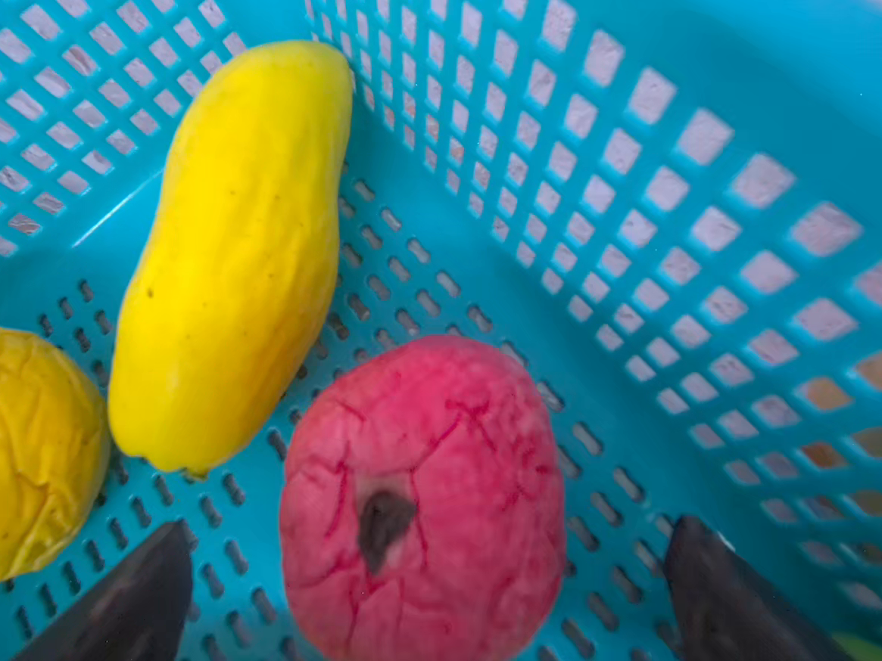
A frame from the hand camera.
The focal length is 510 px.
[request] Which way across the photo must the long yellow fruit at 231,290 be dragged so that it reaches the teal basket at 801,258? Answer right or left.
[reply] right
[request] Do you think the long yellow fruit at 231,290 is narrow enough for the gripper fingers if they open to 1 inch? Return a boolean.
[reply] false
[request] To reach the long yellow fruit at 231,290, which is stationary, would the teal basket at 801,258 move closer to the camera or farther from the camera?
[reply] farther
